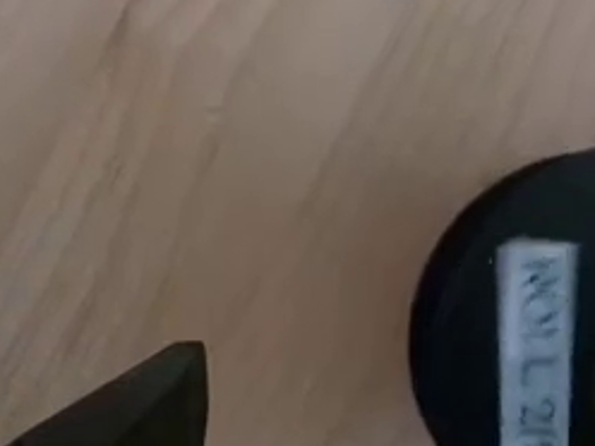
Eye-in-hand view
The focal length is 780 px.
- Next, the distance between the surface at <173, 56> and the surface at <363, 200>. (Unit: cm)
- 4.2 cm
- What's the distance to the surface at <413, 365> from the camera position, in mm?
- 131 mm
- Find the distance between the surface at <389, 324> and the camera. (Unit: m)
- 0.137 m
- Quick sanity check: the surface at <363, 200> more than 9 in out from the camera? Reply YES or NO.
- NO
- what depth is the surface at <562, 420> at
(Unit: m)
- 0.100 m
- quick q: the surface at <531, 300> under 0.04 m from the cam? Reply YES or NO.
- NO
